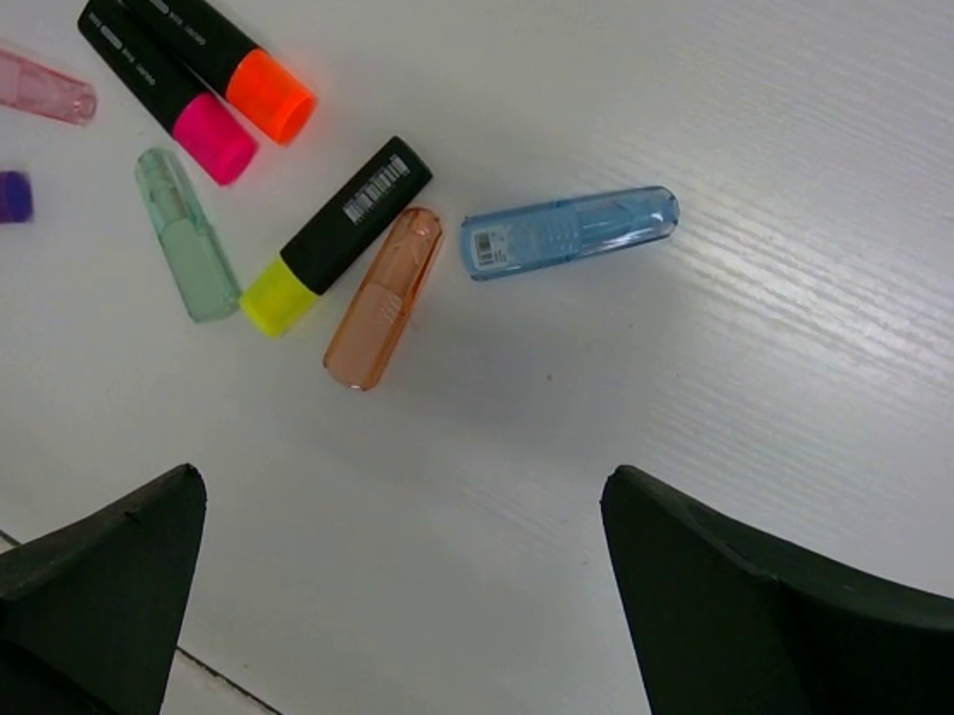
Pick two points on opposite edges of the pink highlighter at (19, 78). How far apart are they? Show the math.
Physical size ≈ 2.4 cm
Edge pixels: (11, 105), (26, 57)
Size in the image = √((26 − 11)² + (105 − 57)²) = 50 px
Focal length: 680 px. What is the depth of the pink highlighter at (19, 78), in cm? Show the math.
Depth = focal length × physical size ÷ size in the image = 680 × 2.4 ÷ 50 = 32.6 cm
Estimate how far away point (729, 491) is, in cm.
27.8
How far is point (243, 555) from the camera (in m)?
0.357
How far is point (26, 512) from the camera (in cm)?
39.8
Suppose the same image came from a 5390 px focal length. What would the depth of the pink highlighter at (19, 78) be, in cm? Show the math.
Depth = focal length × physical size ÷ size in the image = 5390 × 2.4 ÷ 50 = 258.7 cm
